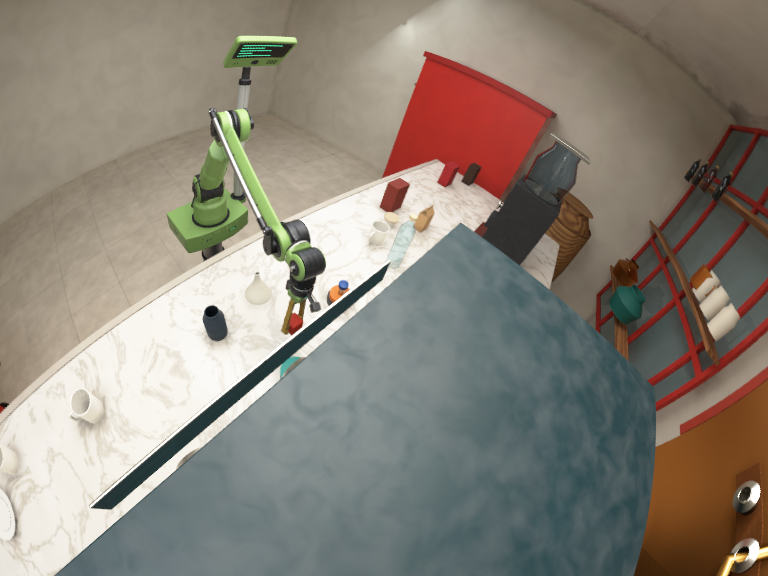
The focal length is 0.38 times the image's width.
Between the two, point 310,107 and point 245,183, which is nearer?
point 245,183

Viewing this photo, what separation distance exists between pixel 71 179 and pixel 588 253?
22.392 feet

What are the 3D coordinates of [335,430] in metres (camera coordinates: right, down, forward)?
(-0.038, 0.113, 0.214)

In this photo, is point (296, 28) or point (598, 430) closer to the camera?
point (598, 430)

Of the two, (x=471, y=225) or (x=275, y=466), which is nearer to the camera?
(x=275, y=466)

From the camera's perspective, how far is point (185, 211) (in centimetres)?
125.0

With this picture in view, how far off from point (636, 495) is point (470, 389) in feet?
1.032

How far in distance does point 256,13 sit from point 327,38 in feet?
4.276

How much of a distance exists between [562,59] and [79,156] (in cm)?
593.5

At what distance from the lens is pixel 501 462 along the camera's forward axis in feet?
0.752

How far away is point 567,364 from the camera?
13.27 inches

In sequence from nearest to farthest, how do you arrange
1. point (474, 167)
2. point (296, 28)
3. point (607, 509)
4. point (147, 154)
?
point (607, 509)
point (474, 167)
point (147, 154)
point (296, 28)

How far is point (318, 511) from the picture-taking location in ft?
0.550

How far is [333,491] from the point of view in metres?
0.181

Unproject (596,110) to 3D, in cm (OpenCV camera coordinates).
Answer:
(216.0, -180.4, 207.0)

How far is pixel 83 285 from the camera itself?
5.296 feet

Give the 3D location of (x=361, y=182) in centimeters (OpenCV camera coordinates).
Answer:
(-29.8, -139.7, 373.9)

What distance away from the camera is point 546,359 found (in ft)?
1.087

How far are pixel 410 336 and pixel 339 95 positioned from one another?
4547mm

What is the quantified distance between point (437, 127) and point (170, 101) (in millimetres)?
3843

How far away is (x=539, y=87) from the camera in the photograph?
2301 millimetres

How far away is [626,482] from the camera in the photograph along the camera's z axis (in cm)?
23.3

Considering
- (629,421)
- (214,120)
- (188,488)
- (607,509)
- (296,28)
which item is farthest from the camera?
(296,28)
